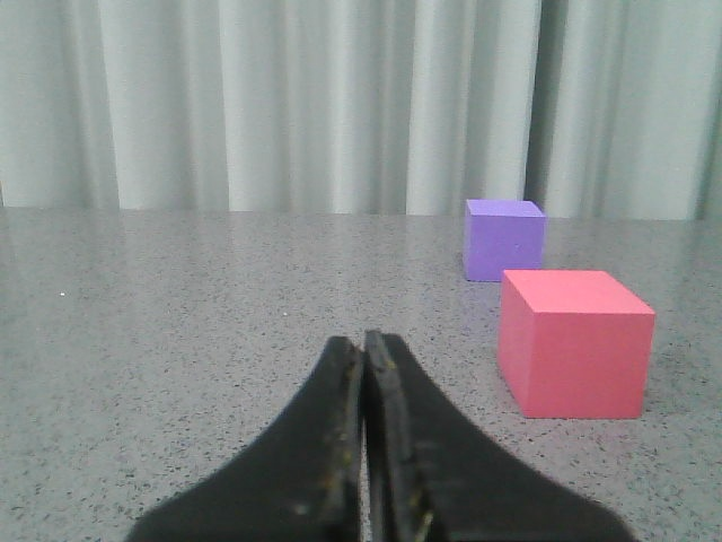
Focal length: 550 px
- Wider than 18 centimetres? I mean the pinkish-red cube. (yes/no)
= No.
